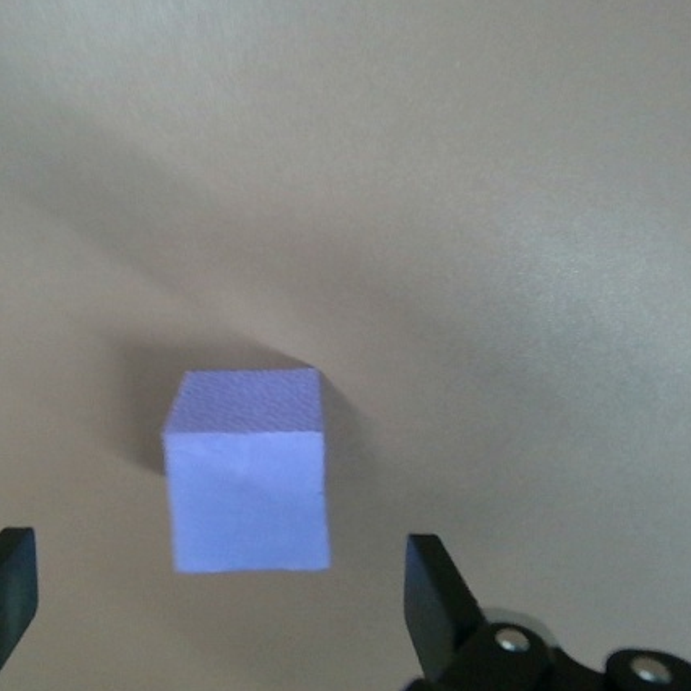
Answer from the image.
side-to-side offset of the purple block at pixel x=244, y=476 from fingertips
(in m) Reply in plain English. 0.004 m right to line up with the purple block at pixel x=244, y=476.
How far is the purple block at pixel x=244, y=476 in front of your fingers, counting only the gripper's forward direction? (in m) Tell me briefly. Roughly 0.070 m.
